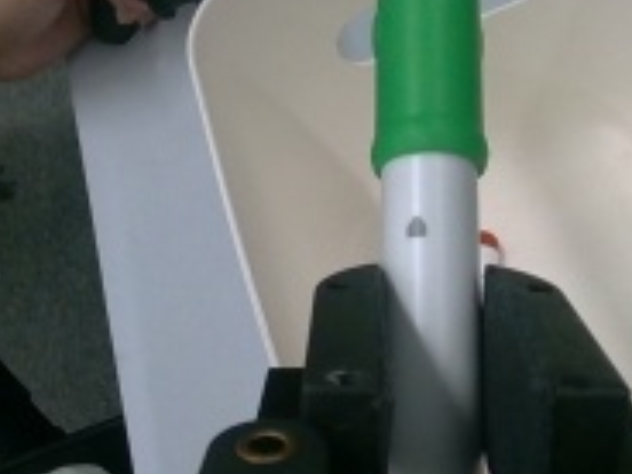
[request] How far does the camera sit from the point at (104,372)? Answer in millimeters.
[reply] 1164
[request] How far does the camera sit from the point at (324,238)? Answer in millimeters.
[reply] 319
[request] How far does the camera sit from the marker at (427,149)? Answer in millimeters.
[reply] 99
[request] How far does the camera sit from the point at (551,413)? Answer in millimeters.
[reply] 66
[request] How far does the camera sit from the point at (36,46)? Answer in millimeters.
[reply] 426
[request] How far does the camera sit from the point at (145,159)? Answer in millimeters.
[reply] 412
